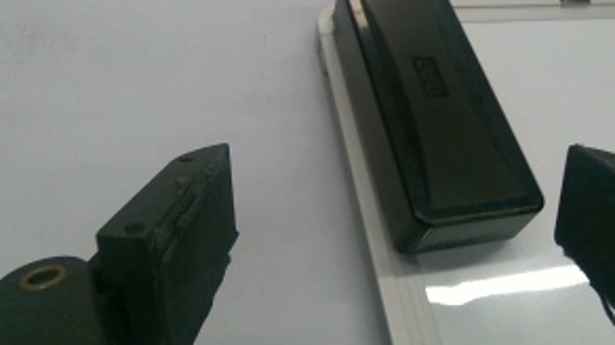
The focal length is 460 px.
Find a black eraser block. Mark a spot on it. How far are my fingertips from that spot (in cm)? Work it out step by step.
Where the fingertips would meet: at (390, 174), depth ≈ 11.2 cm
Black eraser block: at (460, 194), depth ≈ 15.5 cm
Ahead = object depth - fingertip depth = 15.5 - 11.2 = 4.3 cm
Right of the fingertips ≈ 2.8 cm
Down from the fingertips ≈ 0.8 cm
Total distance = √(ahead² + right² + down²) = √(4.3² + 2.8² + 0.8²) = 5.2 cm
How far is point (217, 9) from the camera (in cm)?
24.0
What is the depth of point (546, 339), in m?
0.17
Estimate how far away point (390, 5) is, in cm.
20.2
